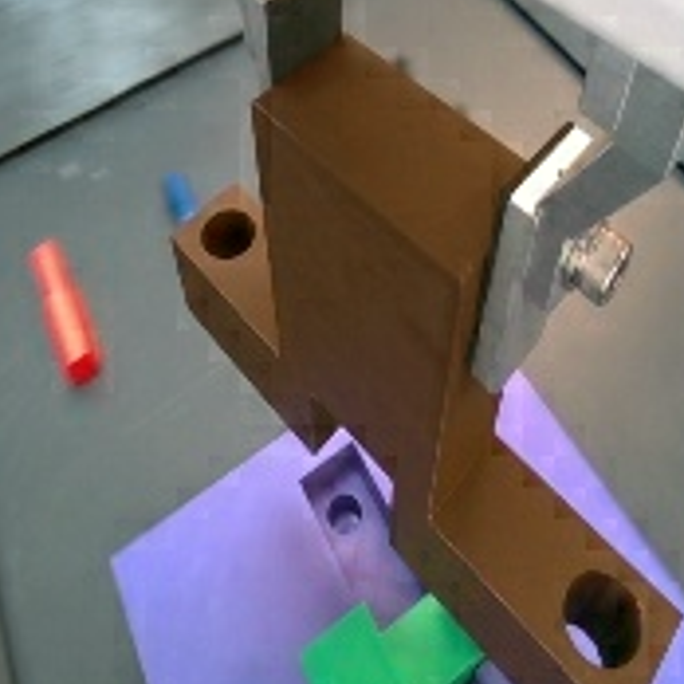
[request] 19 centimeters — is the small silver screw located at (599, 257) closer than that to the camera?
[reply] Yes
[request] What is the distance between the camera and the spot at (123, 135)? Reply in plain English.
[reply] Along the camera's viewing axis, the spot at (123, 135) is 55 centimeters out.
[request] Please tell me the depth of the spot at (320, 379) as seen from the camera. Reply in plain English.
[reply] The distance between the lens and the spot at (320, 379) is 20 centimeters.
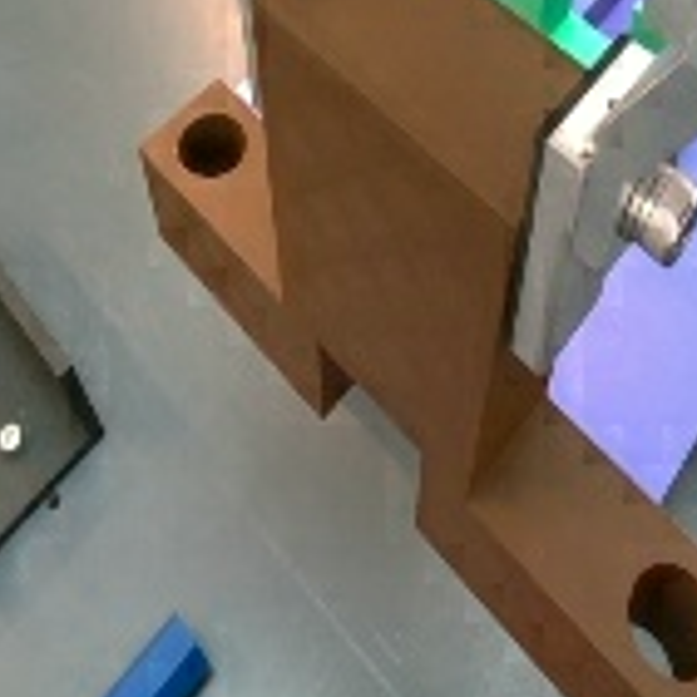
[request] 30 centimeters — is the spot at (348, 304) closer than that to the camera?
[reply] Yes
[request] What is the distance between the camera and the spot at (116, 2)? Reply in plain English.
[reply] Along the camera's viewing axis, the spot at (116, 2) is 46 centimeters out.
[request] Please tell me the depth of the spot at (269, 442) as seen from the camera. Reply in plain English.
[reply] The distance between the lens and the spot at (269, 442) is 35 centimeters.
